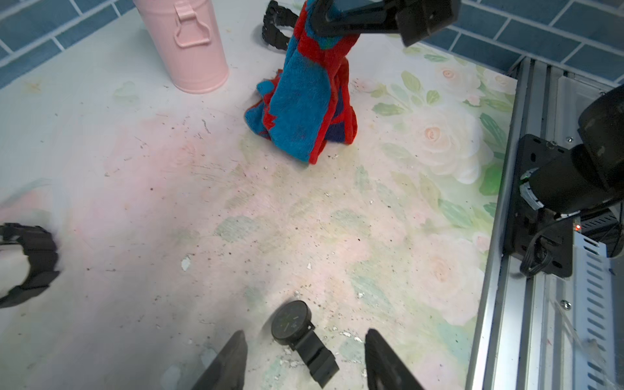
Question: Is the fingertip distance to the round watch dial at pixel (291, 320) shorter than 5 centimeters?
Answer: no

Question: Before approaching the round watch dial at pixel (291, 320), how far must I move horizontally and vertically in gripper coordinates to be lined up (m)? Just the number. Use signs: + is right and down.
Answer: (-0.013, 0.087)

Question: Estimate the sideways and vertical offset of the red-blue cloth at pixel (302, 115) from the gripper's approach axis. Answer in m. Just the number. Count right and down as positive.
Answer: (-0.003, -0.065)

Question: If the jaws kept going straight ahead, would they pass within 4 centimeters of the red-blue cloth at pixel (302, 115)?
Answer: no

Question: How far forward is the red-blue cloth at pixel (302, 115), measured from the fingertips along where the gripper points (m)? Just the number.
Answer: 0.195

